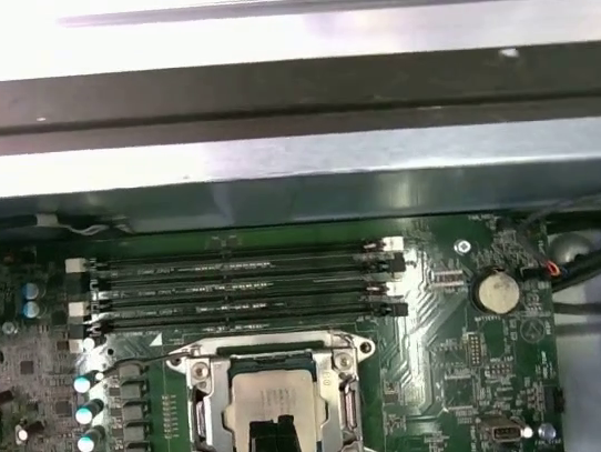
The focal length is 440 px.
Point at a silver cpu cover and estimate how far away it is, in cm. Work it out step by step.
Pixel: (307, 380)
Edge pixels: (189, 414), (359, 402)
Size in pixels = √((359 - 189)² + (414 - 402)²) = 170 px
Actual size ≈ 8.2 cm
Distance from the camera = focal length · actual size / size in pixels = 440 · 8.2 / 170 = 21.2 cm
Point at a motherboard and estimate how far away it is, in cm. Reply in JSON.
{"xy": [124, 357], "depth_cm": 21.7}
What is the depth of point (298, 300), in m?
0.216
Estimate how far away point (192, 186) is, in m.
0.073
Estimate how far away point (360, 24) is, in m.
0.244
